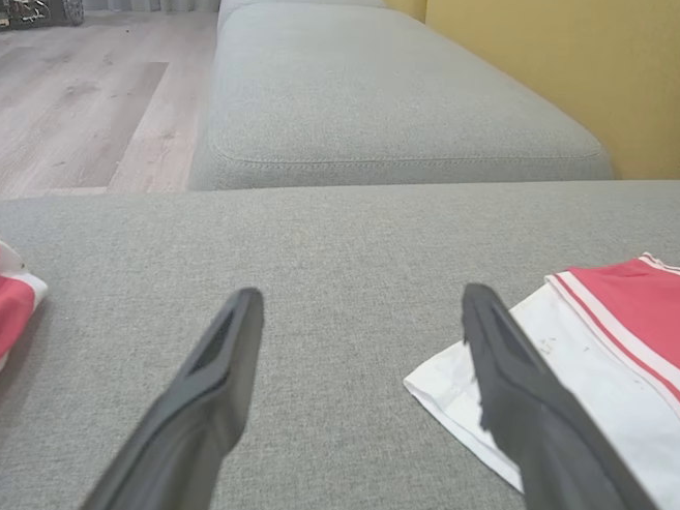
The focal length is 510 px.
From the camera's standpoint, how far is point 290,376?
0.25 m

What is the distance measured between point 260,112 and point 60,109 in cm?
134.4

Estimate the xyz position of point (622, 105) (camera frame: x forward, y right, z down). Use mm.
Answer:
(702, 403, -215)

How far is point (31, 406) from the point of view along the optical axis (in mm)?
233

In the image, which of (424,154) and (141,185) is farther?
(141,185)

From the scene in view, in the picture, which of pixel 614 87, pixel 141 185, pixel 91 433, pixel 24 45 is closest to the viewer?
pixel 91 433

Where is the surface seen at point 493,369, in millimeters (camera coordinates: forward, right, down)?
(82, 25, 19)

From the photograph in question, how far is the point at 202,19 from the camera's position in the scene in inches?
123.16

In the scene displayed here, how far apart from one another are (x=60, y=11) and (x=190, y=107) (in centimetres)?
166.4

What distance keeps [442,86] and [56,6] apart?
2.86m

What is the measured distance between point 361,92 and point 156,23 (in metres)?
2.80

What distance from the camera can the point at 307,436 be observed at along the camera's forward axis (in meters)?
0.22

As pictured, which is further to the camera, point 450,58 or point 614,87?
point 450,58

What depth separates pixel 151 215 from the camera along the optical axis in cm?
39.4

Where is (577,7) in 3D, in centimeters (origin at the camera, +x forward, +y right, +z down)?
(79.4, 38.2, -40.0)

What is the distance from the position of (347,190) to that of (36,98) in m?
1.74

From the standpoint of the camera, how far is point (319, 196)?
435mm

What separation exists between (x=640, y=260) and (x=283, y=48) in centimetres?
76.3

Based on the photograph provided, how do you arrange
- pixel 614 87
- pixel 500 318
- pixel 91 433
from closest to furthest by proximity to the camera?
pixel 500 318 → pixel 91 433 → pixel 614 87

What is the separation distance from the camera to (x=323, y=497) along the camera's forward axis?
19.9 cm

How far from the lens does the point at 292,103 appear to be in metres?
0.67

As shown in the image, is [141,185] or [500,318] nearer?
[500,318]

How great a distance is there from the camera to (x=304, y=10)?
1.28m
